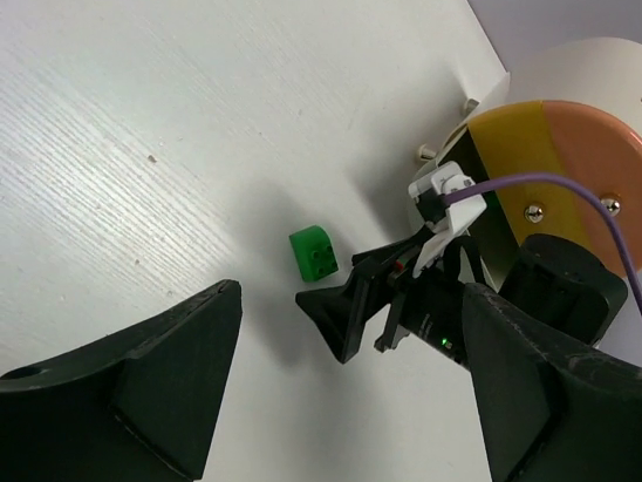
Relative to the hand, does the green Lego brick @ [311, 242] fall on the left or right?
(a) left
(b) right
a

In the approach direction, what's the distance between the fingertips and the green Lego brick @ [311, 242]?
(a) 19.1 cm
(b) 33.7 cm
a

